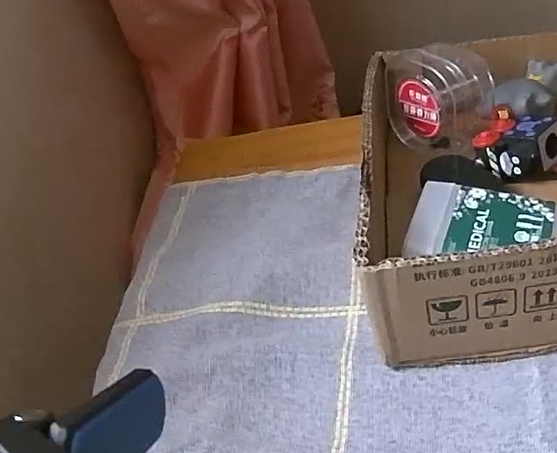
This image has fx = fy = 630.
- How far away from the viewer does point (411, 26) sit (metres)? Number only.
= 0.998
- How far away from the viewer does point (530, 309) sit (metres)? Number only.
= 0.289
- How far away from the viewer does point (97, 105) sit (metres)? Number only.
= 0.737
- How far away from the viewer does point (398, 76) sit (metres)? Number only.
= 0.430
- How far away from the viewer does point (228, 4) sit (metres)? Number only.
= 0.716
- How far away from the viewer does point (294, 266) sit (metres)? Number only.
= 0.408
